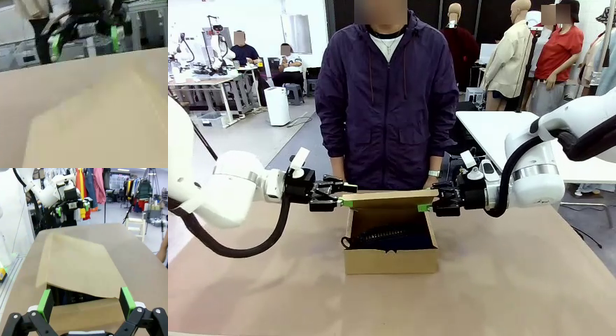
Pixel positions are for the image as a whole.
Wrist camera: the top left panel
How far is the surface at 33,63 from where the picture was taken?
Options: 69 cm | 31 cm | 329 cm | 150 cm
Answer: 329 cm
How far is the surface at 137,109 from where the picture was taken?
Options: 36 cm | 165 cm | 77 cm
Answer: 36 cm
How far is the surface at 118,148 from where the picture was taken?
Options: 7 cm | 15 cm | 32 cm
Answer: 32 cm
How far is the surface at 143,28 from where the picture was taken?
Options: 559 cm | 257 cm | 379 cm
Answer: 257 cm
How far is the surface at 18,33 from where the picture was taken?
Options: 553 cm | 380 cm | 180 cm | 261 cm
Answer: 380 cm
